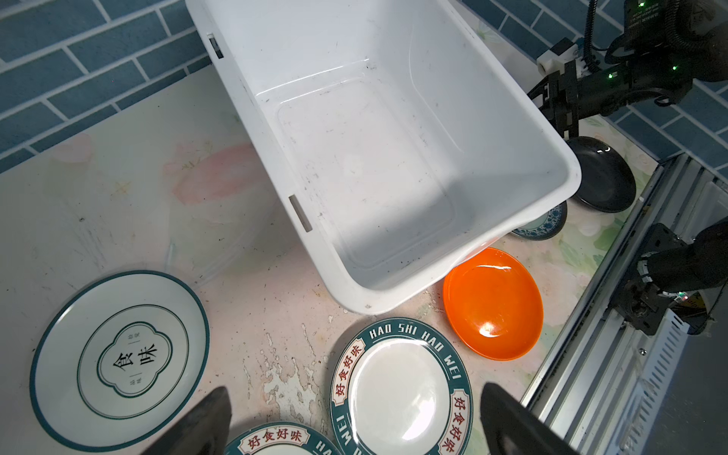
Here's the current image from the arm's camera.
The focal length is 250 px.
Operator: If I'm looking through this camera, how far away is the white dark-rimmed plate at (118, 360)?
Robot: 11.8in.
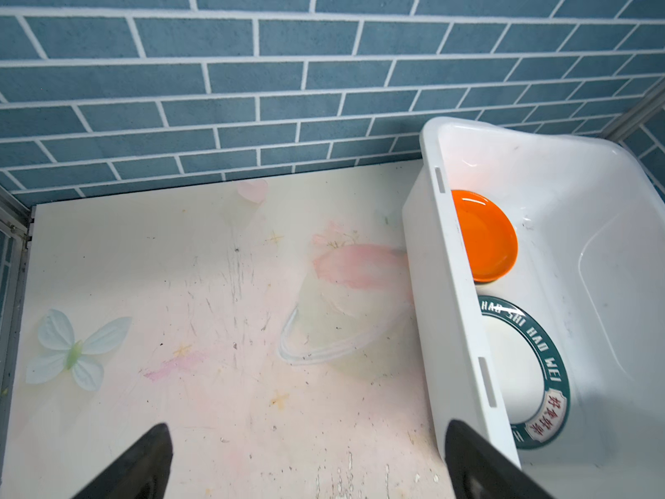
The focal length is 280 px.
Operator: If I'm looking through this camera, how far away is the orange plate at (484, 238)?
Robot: 18.8in.
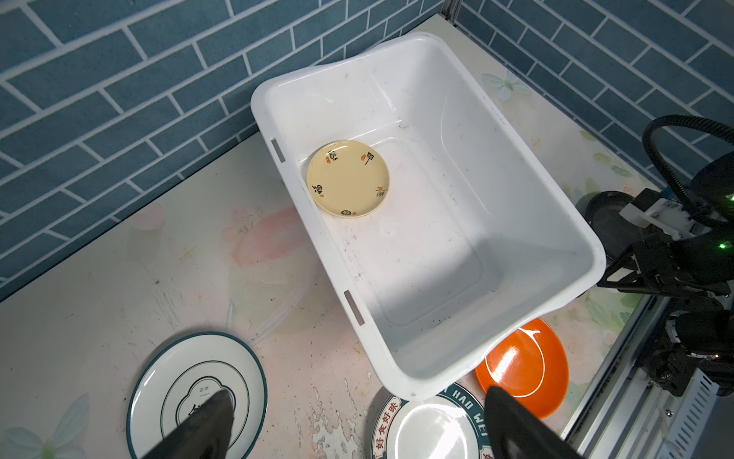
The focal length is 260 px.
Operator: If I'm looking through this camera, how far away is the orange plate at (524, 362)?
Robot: 16.1in.
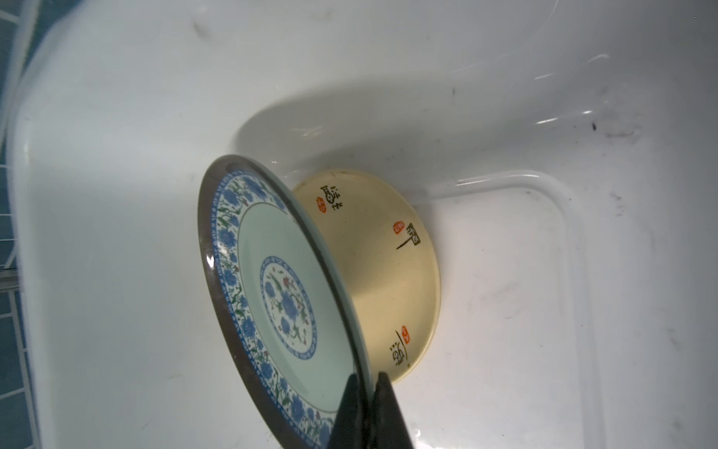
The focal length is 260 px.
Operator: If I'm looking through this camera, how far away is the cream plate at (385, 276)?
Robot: 6.9in.
